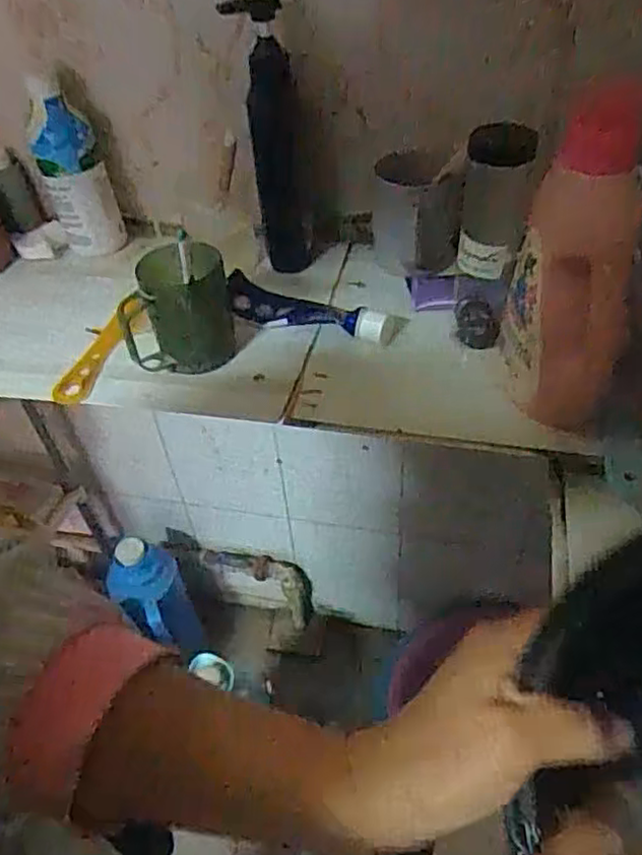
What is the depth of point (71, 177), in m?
0.706
